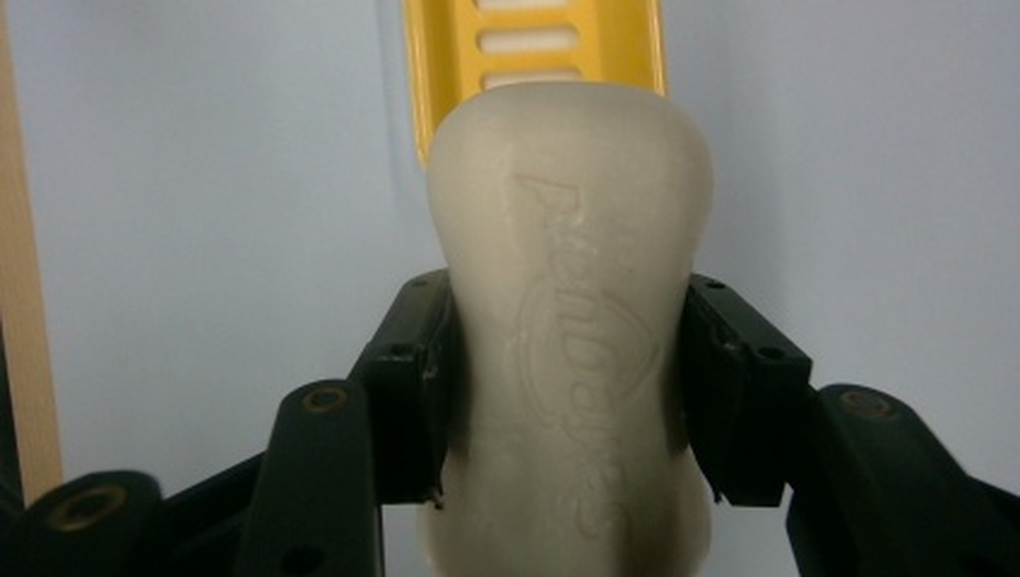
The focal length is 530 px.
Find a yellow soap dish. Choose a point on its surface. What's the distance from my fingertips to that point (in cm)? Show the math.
Where the fingertips would meet: at (550, 318), depth: about 11.2 cm
Yellow soap dish: at (482, 42), depth: about 21.3 cm
Forward = object depth - fingertip depth = 21.3 - 11.2 = 10.1 cm
Right of the fingertips: about -2.0 cm
Down from the fingertips: about -10.7 cm
Straight-line distance = sqrt(forward^2 + right^2 + down^2) = sqrt(10.1^2 + (-2.0)^2 + (-10.7)^2) = 14.8 cm
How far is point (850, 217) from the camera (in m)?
0.241
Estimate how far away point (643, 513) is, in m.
0.073
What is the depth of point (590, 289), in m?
0.071
